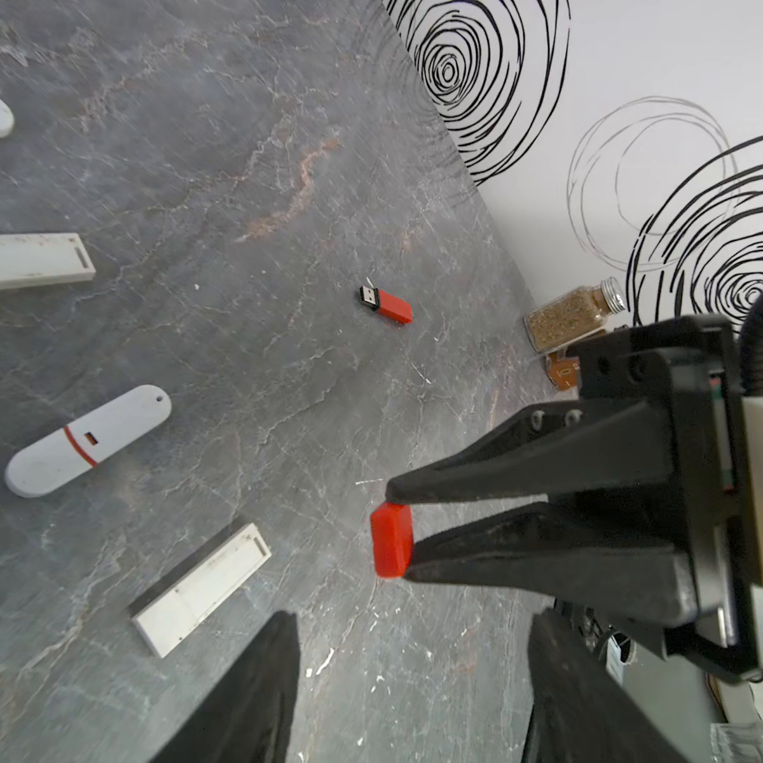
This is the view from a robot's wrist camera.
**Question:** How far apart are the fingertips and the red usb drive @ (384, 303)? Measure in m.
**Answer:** It's 0.27 meters.

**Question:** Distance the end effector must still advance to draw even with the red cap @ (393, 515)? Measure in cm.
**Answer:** Something like 3 centimeters.

